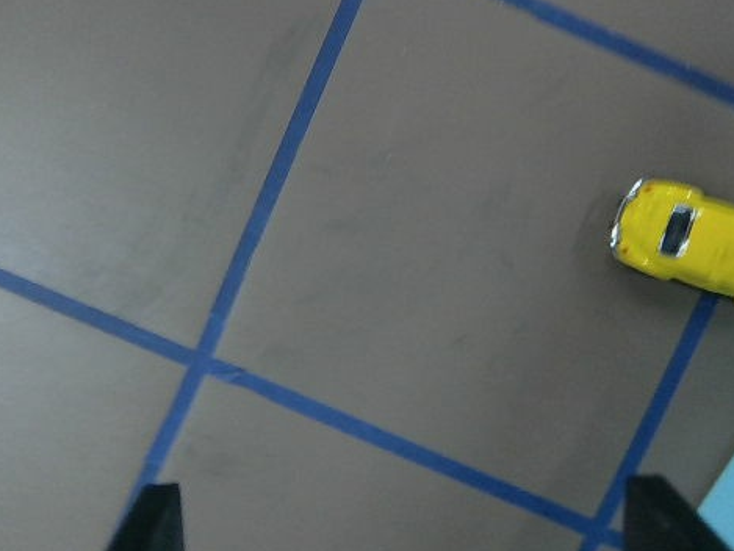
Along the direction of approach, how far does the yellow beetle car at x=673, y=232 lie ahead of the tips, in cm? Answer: approx. 19.8 centimeters
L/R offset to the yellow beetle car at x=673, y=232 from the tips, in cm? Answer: 14.8 centimeters to the right
